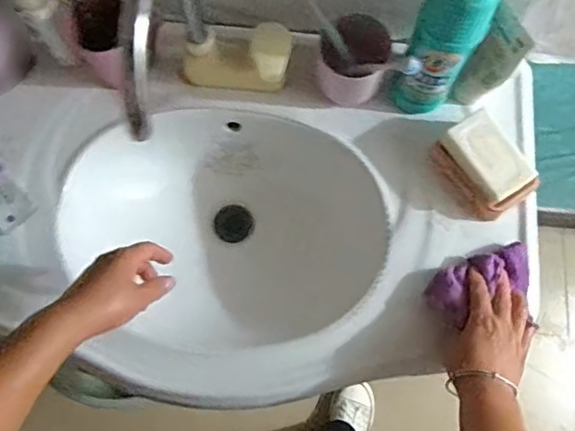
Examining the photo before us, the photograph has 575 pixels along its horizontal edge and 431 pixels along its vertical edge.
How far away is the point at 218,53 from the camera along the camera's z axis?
2.284 ft

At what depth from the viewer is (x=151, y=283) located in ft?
1.781

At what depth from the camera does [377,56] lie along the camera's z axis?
0.664 meters

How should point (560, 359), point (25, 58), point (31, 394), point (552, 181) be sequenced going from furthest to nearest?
point (560, 359) > point (552, 181) > point (25, 58) > point (31, 394)

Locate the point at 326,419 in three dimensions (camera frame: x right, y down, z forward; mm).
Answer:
(87, 459, 1243)

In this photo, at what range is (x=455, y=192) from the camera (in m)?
0.693

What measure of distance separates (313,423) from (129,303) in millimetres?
851

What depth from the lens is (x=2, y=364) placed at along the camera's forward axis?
1.434 ft

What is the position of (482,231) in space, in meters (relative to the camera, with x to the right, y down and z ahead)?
(0.232, 0.019, 0.663)

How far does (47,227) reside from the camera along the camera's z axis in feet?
2.265

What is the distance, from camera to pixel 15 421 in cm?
43.1

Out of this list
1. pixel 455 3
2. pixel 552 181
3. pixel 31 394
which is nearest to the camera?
pixel 31 394

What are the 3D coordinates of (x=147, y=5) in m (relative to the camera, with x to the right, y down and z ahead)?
(-0.111, -0.168, 0.435)

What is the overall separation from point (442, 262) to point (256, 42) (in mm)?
343

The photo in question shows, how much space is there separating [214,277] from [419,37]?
46.1 cm

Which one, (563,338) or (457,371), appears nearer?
(457,371)

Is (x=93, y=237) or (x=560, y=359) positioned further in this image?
(x=560, y=359)

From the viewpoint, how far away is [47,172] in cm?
69.6

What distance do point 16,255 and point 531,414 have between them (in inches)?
48.01

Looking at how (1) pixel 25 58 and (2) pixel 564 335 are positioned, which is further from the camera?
(2) pixel 564 335

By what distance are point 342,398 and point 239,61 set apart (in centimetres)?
83.8

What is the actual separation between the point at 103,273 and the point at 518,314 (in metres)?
0.446

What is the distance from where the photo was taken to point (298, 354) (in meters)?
0.654
